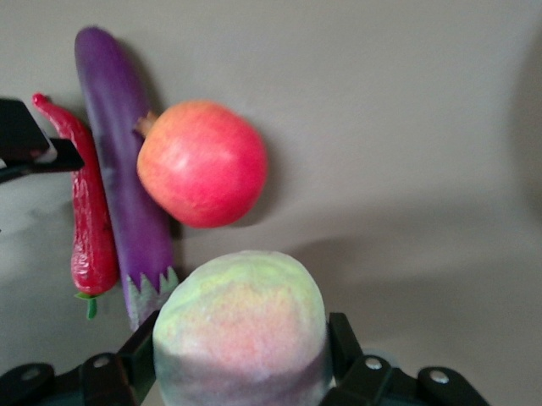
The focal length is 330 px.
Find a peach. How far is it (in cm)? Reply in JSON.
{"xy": [240, 334], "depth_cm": 11.2}
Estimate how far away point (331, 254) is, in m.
0.241
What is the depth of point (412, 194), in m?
0.230
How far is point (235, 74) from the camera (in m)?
0.239
